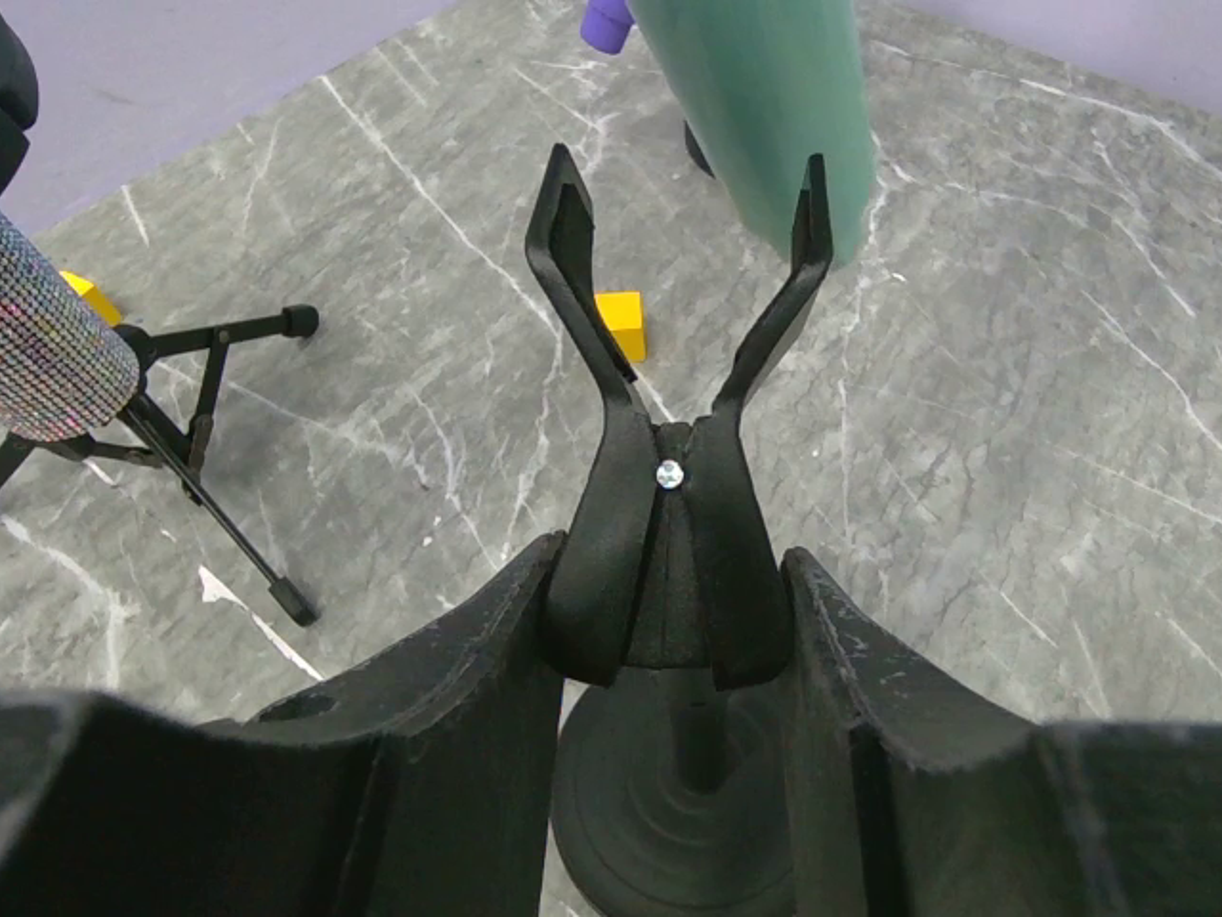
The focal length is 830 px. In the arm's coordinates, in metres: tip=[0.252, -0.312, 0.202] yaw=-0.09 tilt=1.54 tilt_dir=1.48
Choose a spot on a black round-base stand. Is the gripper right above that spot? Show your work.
Black round-base stand: at (667, 774)
Going straight down, the gripper lands at: (680, 560)
Gap right in the picture ≈ -0.011 m
Gap up in the picture ≈ 0.011 m (measured in the arm's xy plane; from this camera angle, the point appears below the landing spot)
Picture right, in the arm's axes = (cos(yaw), sin(yaw)) = (cos(-0.09), sin(-0.09)) = (0.996, -0.090)
Picture up, in the arm's axes = (-sin(yaw), cos(yaw)) = (0.090, 0.996)
Move = gap right × picture right + gap up × picture up = -0.011 × (0.996, -0.090) + 0.011 × (0.090, 0.996) = (-0.010, 0.012) m
New position = tip + move = (0.252, -0.312) + (-0.010, 0.012) = (0.242, -0.300) m
Length of the move = √((-0.010)² + 0.012²) = 0.016 m
Lined up (within 0.02 m)? 0.016 < 0.02, so yes
